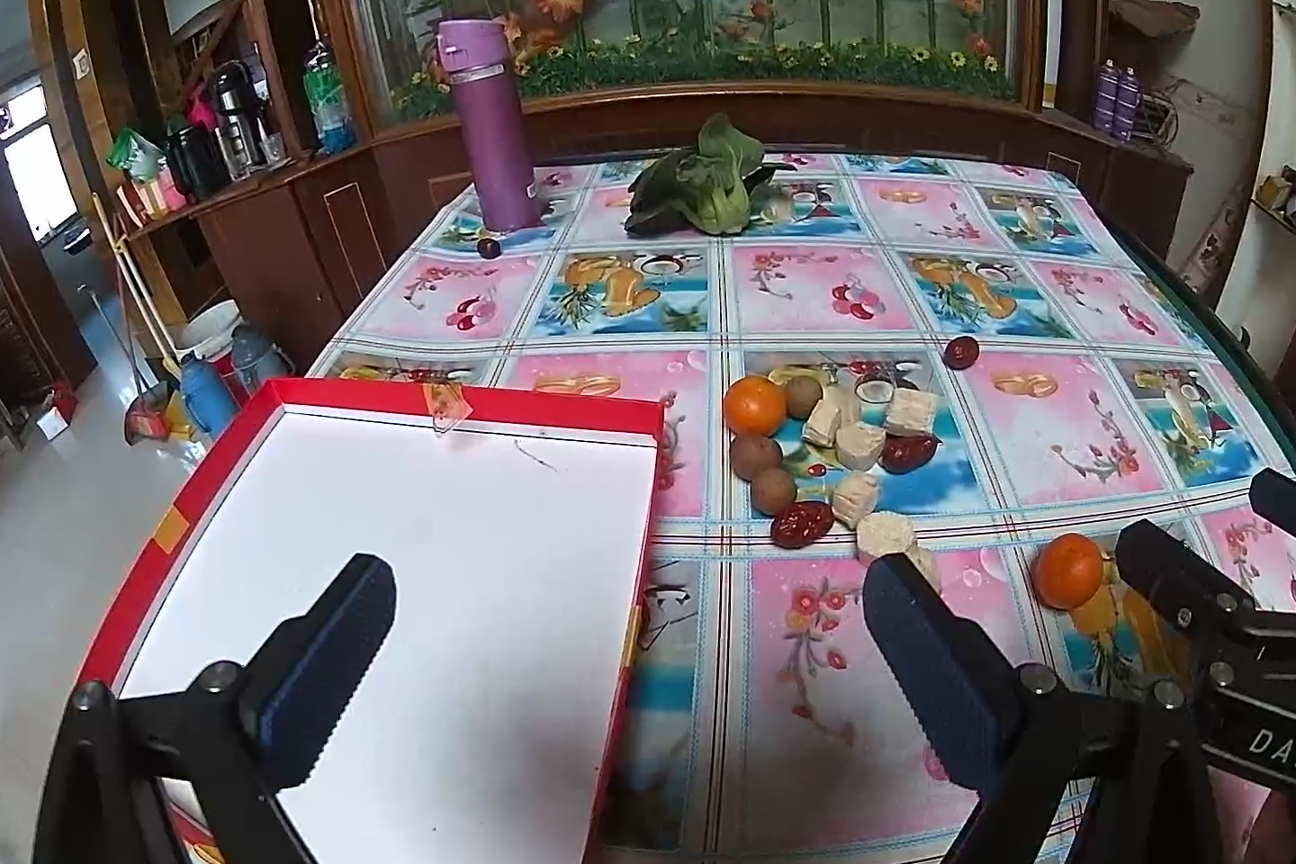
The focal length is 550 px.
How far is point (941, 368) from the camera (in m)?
0.309
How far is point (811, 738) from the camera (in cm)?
16.9
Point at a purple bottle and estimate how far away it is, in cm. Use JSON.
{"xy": [471, 47], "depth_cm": 41.0}
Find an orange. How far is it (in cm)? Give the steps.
Position in the image: (756, 408)
Opposite edges: (723, 405), (786, 405)
Span in the image = 786 - 723 = 63 px
True span ~ 3.3 cm
Distance = focal length * true span / span in the image = 550 * 3.3 / 63 = 28.8 cm
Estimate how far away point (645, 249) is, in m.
0.463
